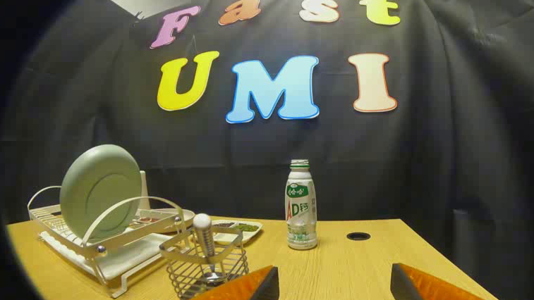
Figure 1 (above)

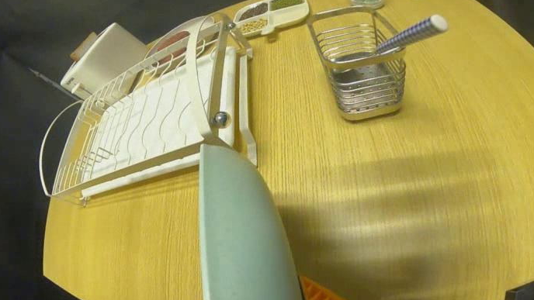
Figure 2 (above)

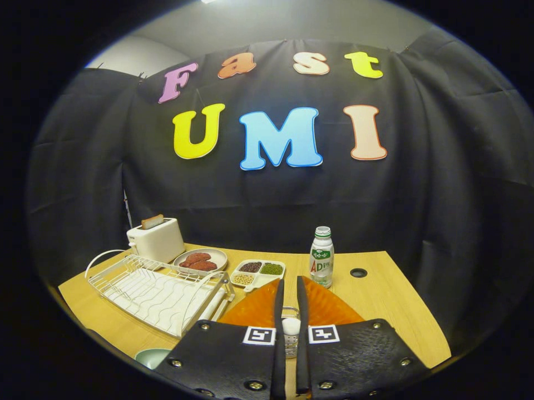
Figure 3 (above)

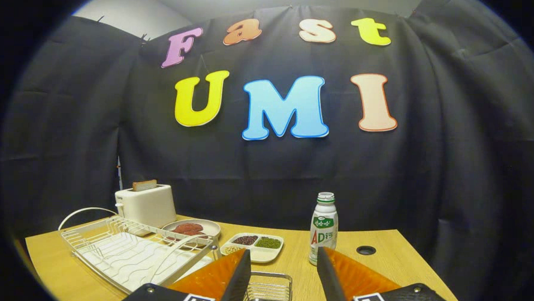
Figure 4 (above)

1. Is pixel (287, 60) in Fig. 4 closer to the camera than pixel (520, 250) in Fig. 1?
no
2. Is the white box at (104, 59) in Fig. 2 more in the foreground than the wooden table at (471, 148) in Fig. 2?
no
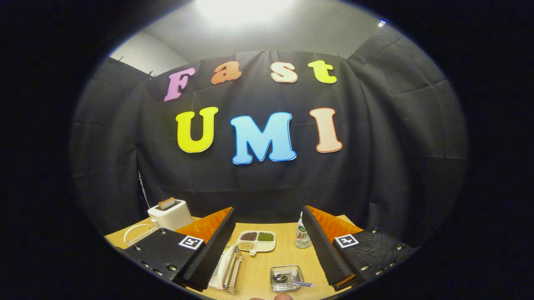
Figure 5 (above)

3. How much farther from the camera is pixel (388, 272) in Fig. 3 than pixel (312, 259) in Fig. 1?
7.2 cm
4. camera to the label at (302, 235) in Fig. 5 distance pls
around 37.1 cm
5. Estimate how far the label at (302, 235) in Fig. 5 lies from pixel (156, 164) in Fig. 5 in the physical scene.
around 97.1 cm
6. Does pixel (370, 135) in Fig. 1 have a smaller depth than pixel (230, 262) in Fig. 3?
no
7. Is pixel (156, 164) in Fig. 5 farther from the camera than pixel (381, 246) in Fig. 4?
yes
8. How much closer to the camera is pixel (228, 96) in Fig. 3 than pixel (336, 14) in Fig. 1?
11.5 cm
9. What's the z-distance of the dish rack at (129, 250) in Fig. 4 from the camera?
around 36.9 cm
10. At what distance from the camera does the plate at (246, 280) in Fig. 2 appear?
around 6.9 cm
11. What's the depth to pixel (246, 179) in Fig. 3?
around 75.8 cm
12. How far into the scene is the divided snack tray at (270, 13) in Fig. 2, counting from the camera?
around 43.0 cm
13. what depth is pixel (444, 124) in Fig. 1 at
around 62.1 cm
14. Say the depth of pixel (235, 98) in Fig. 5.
around 70.5 cm
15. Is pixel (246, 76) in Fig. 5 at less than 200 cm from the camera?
yes
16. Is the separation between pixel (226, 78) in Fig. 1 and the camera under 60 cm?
no
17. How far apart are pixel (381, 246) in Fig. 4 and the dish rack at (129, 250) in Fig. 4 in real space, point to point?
around 70.2 cm
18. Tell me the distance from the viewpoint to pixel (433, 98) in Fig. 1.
around 65.4 cm
